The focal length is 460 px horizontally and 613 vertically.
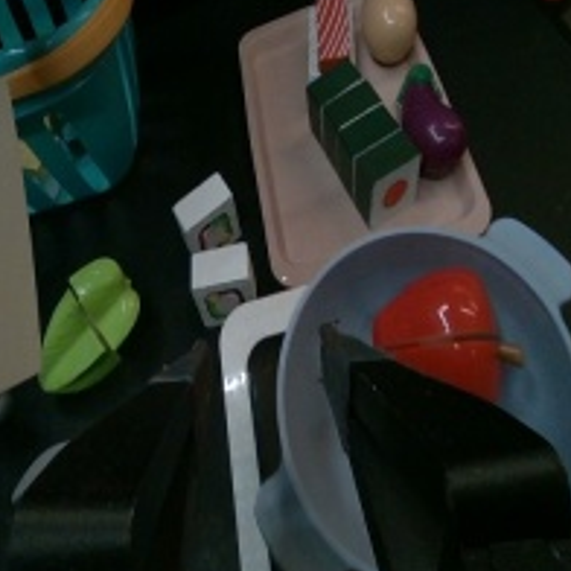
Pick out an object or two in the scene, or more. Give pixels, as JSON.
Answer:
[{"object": "grey bowl", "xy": [307, 397]}]

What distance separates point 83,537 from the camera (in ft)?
0.221

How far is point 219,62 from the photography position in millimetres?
425

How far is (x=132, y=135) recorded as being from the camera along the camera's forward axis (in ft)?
1.141

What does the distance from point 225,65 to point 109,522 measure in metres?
0.398

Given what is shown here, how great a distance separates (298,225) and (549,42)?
24.7 centimetres

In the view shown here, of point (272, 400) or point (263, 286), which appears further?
point (263, 286)

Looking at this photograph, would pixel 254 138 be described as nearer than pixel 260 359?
No

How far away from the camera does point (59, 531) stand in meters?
0.067

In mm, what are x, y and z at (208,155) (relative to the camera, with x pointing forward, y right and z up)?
(377, -64, 81)

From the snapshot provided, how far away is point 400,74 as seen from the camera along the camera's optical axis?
387 millimetres

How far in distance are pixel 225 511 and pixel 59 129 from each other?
0.223 m

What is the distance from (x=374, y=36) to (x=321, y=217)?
131mm

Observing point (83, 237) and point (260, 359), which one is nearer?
point (260, 359)

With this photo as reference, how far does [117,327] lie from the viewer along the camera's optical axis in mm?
284

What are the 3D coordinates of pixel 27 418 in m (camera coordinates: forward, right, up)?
(0.297, -0.174, -0.067)

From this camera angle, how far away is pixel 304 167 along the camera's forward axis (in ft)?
1.175

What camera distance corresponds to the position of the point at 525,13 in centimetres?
40.8
